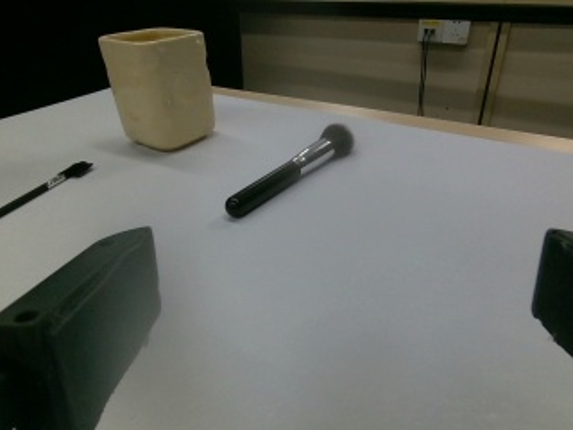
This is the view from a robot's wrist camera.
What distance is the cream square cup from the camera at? Approx. 37.0 centimeters.
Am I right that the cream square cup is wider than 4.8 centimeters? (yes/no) Yes.
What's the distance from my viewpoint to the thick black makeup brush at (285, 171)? Approx. 33.2 centimeters.
